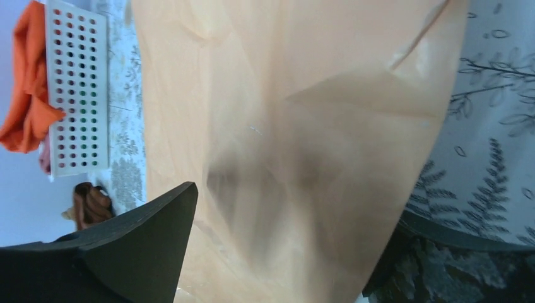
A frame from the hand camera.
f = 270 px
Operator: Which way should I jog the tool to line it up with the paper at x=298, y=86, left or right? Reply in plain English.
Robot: Compared with the jaws, the paper at x=298, y=86 is off to the right.
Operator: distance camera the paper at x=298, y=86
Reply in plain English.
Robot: The scene depth at the paper at x=298, y=86 is 0.131 metres.
